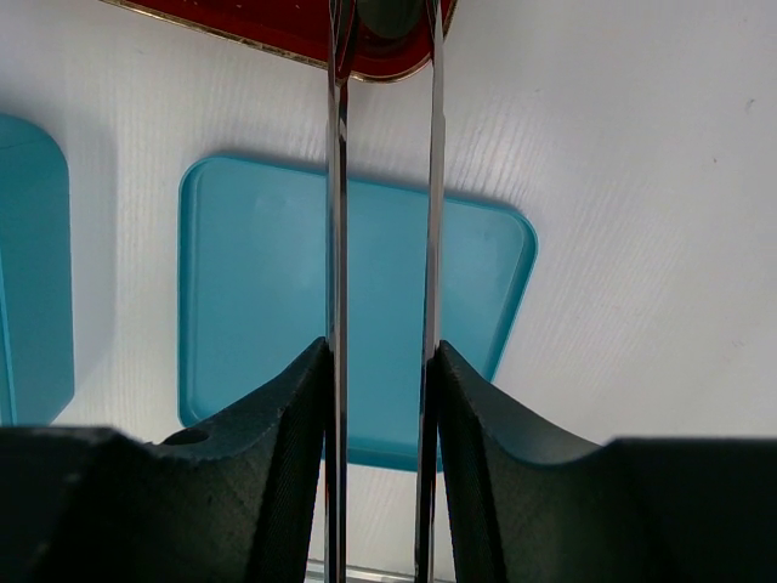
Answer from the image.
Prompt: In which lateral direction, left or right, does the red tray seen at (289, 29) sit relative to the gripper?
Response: Left

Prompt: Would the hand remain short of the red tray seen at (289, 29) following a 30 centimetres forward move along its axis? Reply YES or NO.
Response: NO

